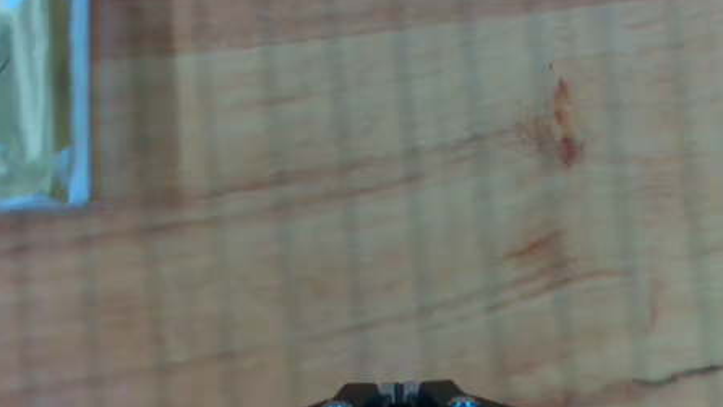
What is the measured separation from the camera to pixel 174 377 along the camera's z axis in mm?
434

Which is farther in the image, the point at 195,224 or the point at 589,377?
the point at 195,224

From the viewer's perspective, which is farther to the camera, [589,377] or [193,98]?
[193,98]

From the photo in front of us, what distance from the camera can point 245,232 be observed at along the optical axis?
43.4 cm

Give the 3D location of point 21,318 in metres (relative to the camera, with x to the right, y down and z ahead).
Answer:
(-0.199, 0.068, 0.444)

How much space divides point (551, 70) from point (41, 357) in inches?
13.47

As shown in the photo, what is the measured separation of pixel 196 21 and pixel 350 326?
0.201 metres

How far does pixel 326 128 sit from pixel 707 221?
0.739ft

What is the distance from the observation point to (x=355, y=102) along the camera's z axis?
0.431m

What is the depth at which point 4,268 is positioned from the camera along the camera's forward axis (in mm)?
447

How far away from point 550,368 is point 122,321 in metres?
0.250

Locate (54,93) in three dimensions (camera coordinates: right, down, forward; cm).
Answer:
(-16.2, -5.8, 40.0)

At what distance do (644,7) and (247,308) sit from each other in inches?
11.37

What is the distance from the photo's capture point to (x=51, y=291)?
0.444m

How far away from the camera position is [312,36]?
435mm

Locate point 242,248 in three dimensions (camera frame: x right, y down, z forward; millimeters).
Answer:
(-70, 27, 434)

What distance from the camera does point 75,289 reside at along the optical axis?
442mm

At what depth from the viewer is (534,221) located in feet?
1.370

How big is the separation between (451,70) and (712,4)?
0.154m

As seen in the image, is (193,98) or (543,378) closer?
(543,378)

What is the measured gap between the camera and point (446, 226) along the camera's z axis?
1.386ft
